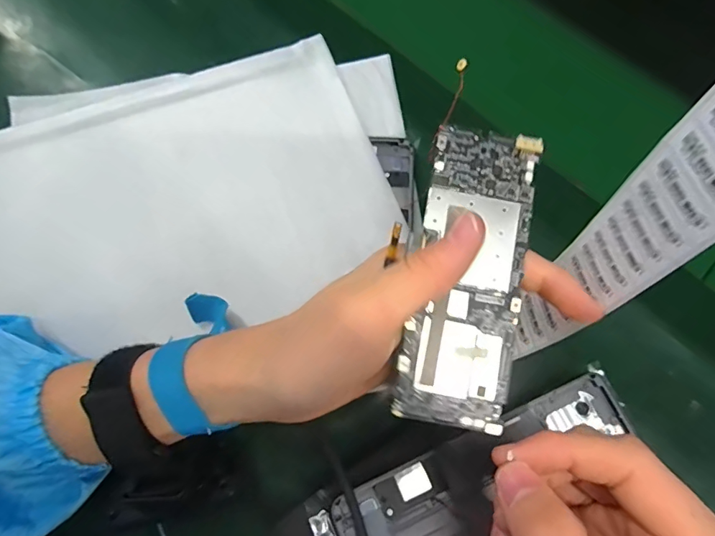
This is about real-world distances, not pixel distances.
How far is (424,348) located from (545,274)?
0.060 meters

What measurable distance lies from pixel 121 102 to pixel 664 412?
40.6 cm

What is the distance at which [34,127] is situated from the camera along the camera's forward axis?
317mm

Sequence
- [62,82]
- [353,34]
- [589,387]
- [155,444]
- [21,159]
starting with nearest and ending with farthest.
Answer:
[155,444] → [589,387] → [21,159] → [62,82] → [353,34]

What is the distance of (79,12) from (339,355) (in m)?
0.383

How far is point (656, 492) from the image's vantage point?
156 millimetres

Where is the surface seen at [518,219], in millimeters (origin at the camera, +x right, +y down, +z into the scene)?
(68, -20, 194)

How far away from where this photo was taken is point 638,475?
0.158 meters

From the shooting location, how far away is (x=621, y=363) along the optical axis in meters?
0.289

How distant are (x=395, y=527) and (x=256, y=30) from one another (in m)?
0.398

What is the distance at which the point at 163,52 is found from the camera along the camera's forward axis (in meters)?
0.383

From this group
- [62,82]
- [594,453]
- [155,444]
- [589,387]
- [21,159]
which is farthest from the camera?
[62,82]

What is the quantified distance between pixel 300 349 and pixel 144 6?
0.356 meters

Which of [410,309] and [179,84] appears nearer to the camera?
[410,309]

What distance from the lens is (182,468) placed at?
24.5cm

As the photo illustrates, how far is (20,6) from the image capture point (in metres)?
0.378

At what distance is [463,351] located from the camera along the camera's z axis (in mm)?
185

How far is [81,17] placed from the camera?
378mm

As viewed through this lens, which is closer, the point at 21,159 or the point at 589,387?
the point at 589,387

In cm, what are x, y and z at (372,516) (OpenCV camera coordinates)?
(0.9, 13.1, 24.7)

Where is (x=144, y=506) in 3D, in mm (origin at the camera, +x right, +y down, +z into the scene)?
(-107, 120, 240)

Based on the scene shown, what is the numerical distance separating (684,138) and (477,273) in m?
0.085

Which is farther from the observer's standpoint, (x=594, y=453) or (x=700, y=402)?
(x=700, y=402)
